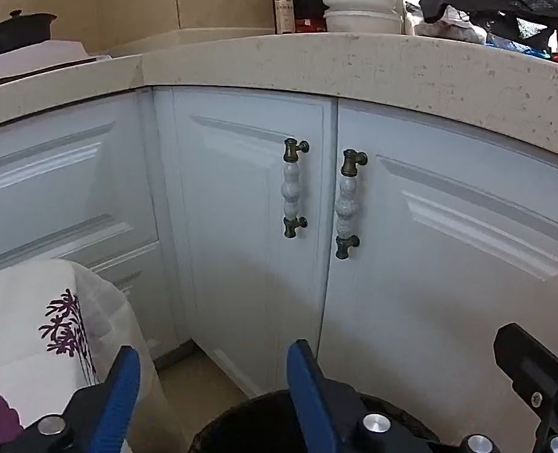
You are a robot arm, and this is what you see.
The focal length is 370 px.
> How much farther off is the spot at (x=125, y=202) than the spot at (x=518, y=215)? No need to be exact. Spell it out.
sixteen inches
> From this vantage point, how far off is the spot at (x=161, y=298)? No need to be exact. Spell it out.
thirty-two inches
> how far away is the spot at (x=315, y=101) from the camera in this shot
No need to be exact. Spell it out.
fifteen inches
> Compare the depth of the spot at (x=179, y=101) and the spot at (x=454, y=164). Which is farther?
the spot at (x=179, y=101)
